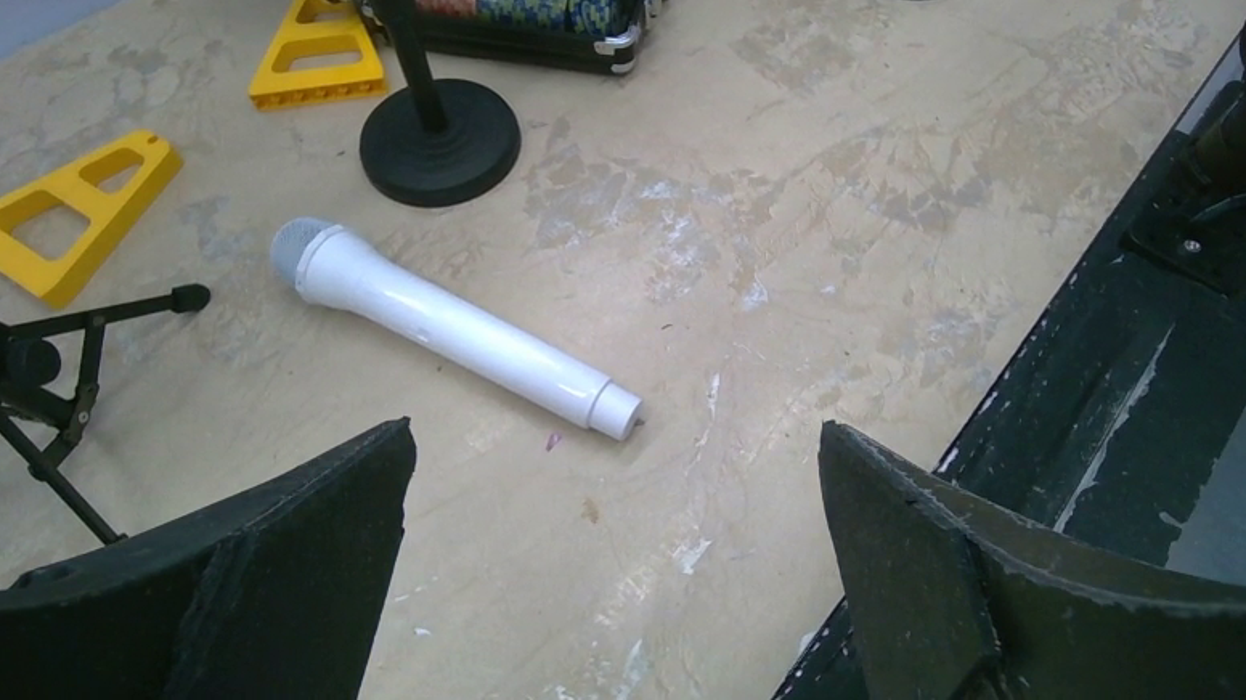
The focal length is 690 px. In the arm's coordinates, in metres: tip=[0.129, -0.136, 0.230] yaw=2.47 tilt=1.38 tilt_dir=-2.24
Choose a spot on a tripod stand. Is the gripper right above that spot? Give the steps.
Tripod stand: pixel (10, 358)
Spot straight below the gripper: (635, 603)
Gap right in the image ~ -0.278 m
Gap up in the image ~ 0.087 m
Image right, in the arm's axes = (cos(yaw), sin(yaw)) = (cos(2.47), sin(2.47)) = (-0.783, 0.622)
Image up, in the arm's axes = (-sin(yaw), cos(yaw)) = (-0.622, -0.783)
Move = gap right * image right + gap up * image up = -0.278 * (-0.783, 0.622) + 0.087 * (-0.622, -0.783) = (0.164, -0.241) m
Target = tip + move = (0.129, -0.136) + (0.164, -0.241) = (0.293, -0.377) m
Length of the move = sqrt(0.164**2 + (-0.241)**2) = 0.292 m
Lined up (within 0.02 m)? 0.292 >= 0.02, so no
